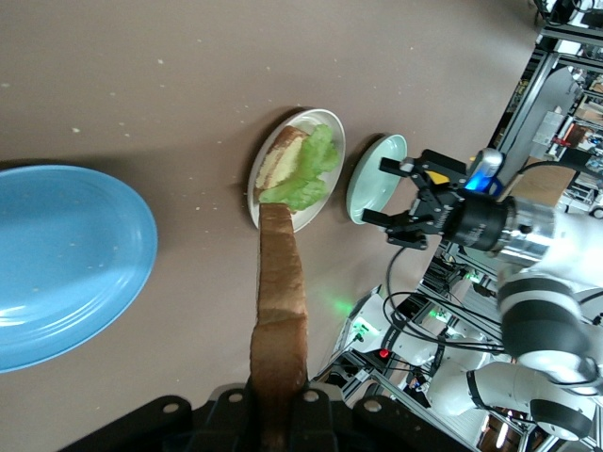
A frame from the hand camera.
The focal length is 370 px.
nearer the camera? the point at <589, 251> or the blue plate at <57, 264>
Answer:
The blue plate at <57, 264>
I need to know if the point at <156, 192> is closer than 0.5 m to the camera. (yes/no)
Answer:
Yes
What is the depth value of the point at <506, 363>? A rough figure will do.
Answer:
0.94 m
